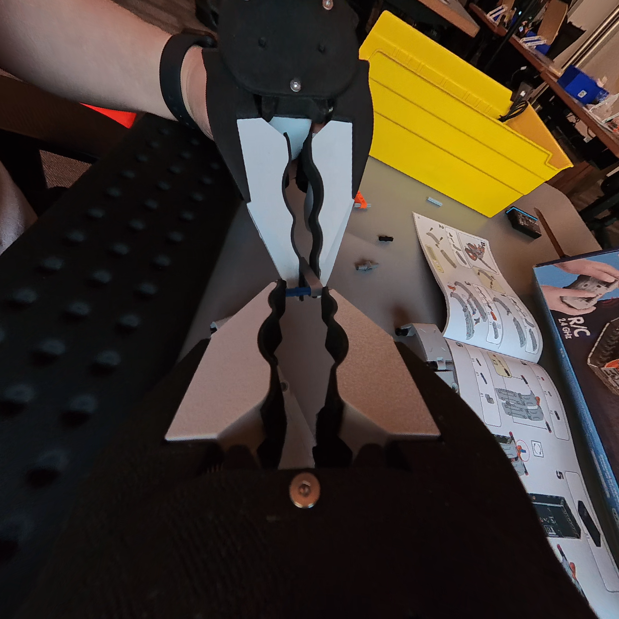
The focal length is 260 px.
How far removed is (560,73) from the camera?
220.4 centimetres

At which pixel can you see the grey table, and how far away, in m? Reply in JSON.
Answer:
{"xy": [395, 294], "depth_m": 0.252}

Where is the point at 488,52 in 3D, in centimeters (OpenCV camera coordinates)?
(197.8, -284.2, 287.4)

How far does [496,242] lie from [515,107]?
10.26 inches

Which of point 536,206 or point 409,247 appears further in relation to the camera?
point 536,206

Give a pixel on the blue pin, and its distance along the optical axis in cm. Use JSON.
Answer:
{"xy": [294, 292], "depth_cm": 15.3}

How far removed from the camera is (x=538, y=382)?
24.7 centimetres

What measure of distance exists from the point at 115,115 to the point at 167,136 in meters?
1.15

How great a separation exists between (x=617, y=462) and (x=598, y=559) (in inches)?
2.80

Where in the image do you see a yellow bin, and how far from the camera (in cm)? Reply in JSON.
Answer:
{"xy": [452, 134], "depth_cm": 32.2}

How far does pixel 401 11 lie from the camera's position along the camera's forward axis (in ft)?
3.67

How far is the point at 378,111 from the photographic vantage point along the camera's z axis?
1.044 feet

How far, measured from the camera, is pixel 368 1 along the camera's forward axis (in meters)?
1.23

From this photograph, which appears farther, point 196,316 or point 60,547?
point 196,316

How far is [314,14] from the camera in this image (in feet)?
0.43

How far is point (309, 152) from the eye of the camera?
0.477 feet

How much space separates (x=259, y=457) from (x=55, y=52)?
32.3 centimetres

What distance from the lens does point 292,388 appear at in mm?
173

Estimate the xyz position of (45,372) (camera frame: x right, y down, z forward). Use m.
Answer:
(-0.118, 0.028, 0.116)

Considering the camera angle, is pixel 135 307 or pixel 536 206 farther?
pixel 536 206

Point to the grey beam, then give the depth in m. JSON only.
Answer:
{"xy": [312, 278], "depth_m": 0.155}
